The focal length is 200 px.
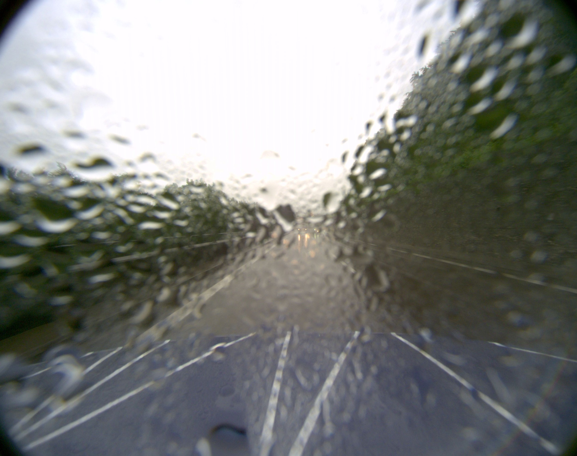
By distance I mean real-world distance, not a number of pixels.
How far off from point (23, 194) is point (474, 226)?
102 ft

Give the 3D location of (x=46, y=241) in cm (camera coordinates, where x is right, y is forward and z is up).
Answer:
(-1676, 1400, -81)

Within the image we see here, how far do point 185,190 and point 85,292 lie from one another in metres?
32.7

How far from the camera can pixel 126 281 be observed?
172 inches

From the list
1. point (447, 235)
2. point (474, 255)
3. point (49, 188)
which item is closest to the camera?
point (474, 255)

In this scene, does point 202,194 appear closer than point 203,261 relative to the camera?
No

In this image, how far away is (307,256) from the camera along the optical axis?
442 inches

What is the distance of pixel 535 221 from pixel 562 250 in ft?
3.90

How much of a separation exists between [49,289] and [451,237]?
44.2 ft

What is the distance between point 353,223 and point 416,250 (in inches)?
680

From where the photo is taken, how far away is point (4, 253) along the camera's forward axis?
50.0ft

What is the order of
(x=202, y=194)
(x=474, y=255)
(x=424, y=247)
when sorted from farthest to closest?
(x=202, y=194), (x=424, y=247), (x=474, y=255)

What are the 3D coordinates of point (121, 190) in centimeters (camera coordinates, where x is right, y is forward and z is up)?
(-1519, 1830, 354)

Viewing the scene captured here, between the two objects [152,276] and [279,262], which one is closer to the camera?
[152,276]

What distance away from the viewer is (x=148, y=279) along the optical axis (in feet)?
16.5

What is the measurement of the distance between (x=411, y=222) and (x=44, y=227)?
26109 millimetres

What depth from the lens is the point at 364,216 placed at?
82.6 feet

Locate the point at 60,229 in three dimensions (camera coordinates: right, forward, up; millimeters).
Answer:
(-15994, 14144, 71)

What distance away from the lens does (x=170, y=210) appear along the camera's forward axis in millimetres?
31827

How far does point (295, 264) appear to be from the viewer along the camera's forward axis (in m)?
8.84

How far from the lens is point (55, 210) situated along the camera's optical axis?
15.7 m

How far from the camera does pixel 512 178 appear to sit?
7.69 meters
